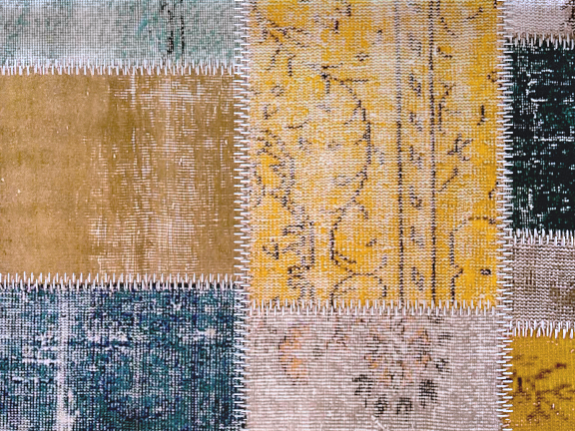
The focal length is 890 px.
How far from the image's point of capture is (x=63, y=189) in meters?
1.01

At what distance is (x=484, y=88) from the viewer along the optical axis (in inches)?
40.4

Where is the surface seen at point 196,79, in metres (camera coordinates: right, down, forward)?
(-0.11, -0.16, 1.01)

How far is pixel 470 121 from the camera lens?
40.5 inches

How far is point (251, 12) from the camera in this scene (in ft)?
3.30

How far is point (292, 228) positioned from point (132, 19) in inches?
12.0

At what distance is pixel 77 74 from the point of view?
1000mm

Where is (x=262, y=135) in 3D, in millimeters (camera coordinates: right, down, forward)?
(-29, -93, 1016)

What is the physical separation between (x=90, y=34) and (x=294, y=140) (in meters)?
0.27

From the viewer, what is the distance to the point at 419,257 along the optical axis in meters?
1.03

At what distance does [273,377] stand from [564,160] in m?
0.42

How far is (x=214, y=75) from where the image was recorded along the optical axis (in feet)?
3.31

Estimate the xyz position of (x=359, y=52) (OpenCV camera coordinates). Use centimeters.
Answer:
(8, -19, 102)

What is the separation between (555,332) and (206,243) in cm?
42

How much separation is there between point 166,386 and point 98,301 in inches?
4.9

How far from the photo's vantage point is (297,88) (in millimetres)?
1014

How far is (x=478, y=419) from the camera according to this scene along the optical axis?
1.05m

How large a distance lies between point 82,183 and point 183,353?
0.23 metres
